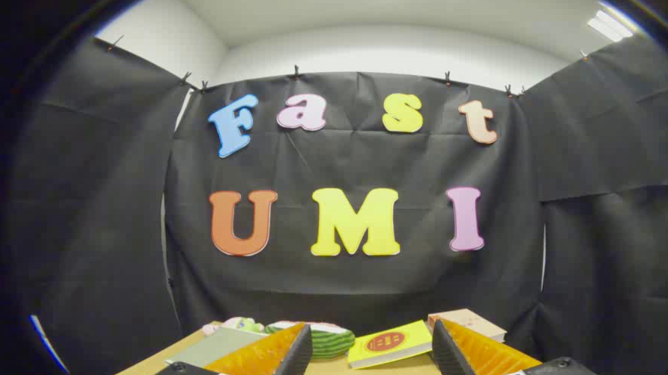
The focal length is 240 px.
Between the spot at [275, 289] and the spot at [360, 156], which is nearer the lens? the spot at [275, 289]
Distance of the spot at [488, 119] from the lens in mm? 1007mm
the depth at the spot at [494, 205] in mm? 894mm
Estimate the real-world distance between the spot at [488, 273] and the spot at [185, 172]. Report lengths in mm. 1579mm
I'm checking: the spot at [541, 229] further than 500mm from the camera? yes
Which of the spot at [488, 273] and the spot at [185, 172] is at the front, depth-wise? the spot at [488, 273]
